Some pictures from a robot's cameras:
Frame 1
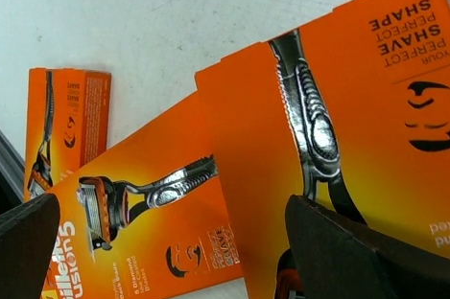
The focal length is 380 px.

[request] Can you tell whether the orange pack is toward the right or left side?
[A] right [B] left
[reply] B
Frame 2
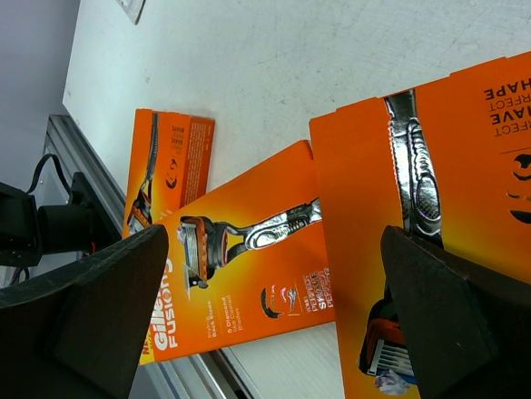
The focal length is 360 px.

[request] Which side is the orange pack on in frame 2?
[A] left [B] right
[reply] B
